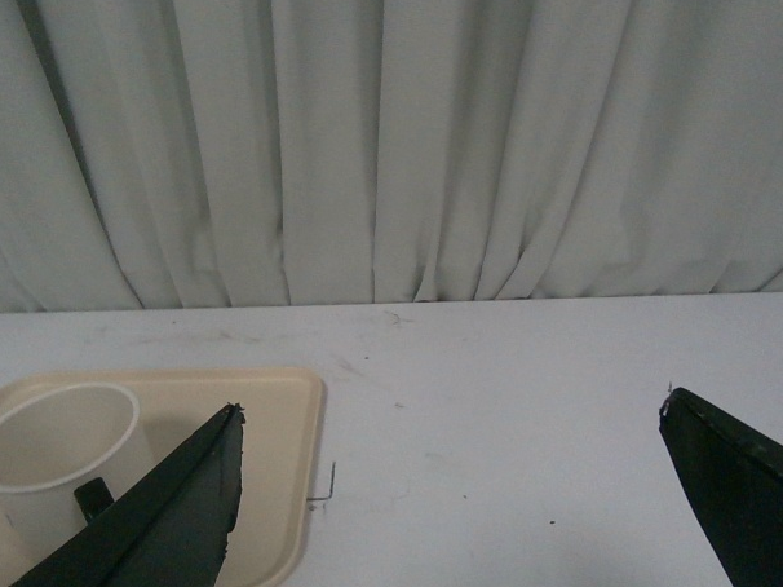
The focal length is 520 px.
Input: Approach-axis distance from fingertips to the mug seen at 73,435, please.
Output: 18.9 centimeters
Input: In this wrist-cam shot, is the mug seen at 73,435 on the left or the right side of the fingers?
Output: left
